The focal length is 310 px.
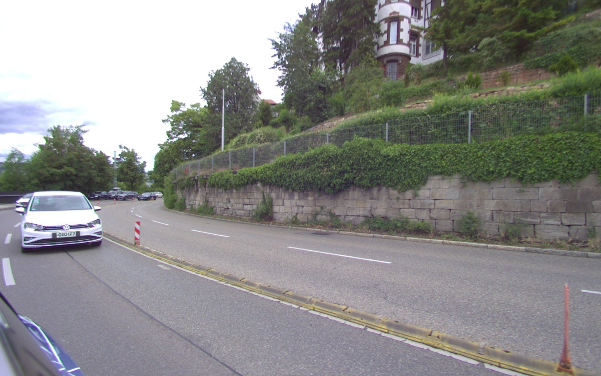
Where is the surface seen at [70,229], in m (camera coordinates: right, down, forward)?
(-6.56, 1.21, 9.08)

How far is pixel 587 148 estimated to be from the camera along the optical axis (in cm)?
725

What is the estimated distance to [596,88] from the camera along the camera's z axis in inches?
299

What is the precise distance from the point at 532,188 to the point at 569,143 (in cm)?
127

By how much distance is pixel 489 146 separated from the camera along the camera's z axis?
28.3 ft

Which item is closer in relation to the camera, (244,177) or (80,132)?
(244,177)

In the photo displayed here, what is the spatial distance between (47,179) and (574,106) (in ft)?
182

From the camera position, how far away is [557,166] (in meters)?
7.55

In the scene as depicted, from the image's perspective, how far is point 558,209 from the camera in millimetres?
7569

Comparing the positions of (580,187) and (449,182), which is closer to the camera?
(580,187)

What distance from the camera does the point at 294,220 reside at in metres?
13.5

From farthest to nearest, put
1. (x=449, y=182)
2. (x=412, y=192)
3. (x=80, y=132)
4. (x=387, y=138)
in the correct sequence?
1. (x=80, y=132)
2. (x=387, y=138)
3. (x=412, y=192)
4. (x=449, y=182)

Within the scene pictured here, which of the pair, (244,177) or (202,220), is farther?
(202,220)

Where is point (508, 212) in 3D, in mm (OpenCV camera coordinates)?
(5615, 665, 8243)

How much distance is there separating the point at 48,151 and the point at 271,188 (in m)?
47.9

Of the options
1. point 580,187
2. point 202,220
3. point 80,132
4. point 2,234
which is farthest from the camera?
point 80,132

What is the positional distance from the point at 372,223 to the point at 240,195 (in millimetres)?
8300

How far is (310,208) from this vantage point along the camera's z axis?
12.9 metres

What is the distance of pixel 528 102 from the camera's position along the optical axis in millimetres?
8608

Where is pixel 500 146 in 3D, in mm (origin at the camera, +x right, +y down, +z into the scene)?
(5488, -1059, 8395)

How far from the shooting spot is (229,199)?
18.0 metres

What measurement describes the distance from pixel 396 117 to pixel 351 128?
69.6 inches

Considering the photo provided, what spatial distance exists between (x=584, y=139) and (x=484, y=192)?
2.40 meters
